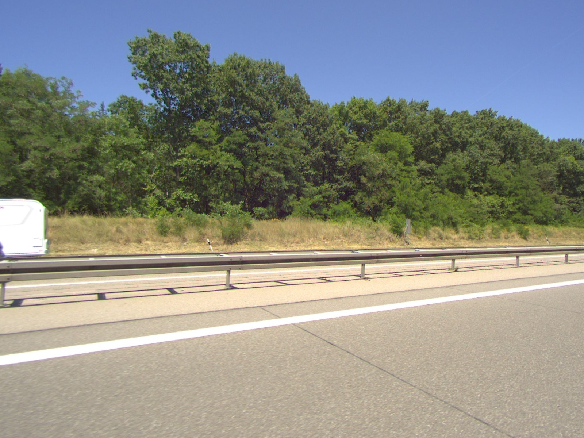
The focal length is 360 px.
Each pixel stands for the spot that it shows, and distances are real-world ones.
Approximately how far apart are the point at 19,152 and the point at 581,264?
43.7m

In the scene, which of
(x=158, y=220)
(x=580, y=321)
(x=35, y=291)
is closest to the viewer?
(x=580, y=321)

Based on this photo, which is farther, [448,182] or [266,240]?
[448,182]

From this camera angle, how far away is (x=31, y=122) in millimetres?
29712

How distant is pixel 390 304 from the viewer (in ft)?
21.4

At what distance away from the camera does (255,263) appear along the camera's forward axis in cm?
803

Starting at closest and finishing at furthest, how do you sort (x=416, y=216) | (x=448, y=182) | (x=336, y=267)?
(x=336, y=267) < (x=416, y=216) < (x=448, y=182)

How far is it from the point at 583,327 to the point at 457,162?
61995mm

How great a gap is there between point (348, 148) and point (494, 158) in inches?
1384

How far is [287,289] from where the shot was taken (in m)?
7.69

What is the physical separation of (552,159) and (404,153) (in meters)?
47.1

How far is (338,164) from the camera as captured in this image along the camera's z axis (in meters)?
48.5

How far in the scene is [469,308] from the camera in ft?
20.6

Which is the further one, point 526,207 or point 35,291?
point 526,207

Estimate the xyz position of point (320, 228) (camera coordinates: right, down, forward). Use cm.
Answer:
(283, 89, 3536)

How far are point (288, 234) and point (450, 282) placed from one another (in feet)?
78.4

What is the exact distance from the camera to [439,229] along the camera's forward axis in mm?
44427

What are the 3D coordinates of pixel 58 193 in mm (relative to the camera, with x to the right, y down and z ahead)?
(-21202, -2225, 32758)

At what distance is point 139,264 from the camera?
271 inches

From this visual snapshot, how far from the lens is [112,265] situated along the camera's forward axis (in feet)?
21.8

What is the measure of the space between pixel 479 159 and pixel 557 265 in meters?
59.4

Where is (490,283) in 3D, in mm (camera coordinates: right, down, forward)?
(4982, 1554, 8988)

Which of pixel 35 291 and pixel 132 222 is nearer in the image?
pixel 35 291
